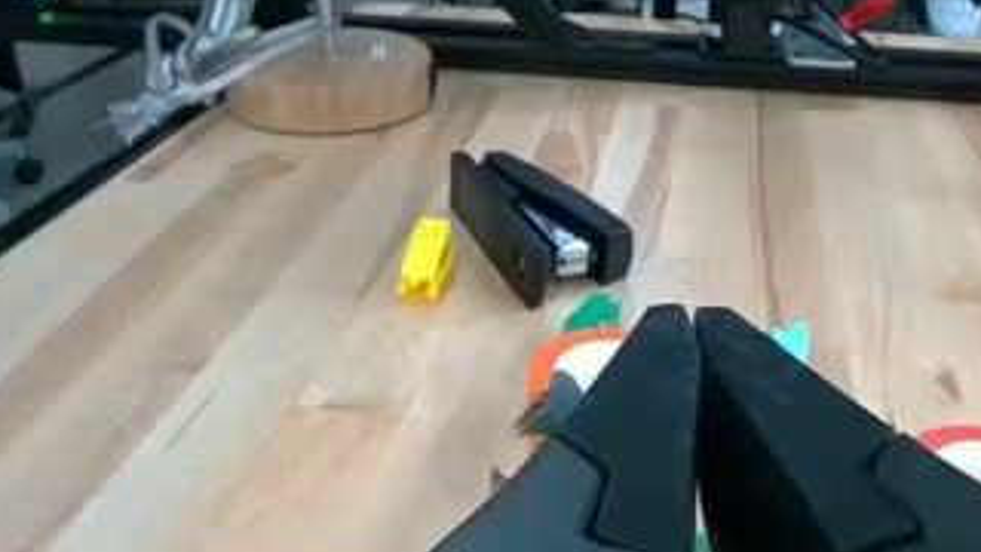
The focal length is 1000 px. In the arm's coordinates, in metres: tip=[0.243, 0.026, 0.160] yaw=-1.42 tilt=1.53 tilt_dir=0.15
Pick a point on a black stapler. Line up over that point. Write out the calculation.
Black stapler: pixel (550, 237)
Going straight down, the gripper lands: below the image
Offset right in the image ~ -0.043 m
Offset up in the image ~ 0.338 m
Image right, in the arm's axes = (cos(yaw), sin(yaw)) = (cos(-1.42), sin(-1.42)) = (0.150, -0.989)
Image up, in the arm's axes = (-sin(yaw), cos(yaw)) = (0.989, 0.150)
Move = offset right * image right + offset up * image up = -0.043 * (0.150, -0.989) + 0.338 * (0.989, 0.150) = (0.328, 0.093) m
Target = tip + move = (0.243, 0.026) + (0.328, 0.093) = (0.571, 0.119) m
Length of the move = sqrt(0.328**2 + 0.093**2) = 0.341 m
Lined up before moving (within 0.02 m)? 0.341 >= 0.02, so no
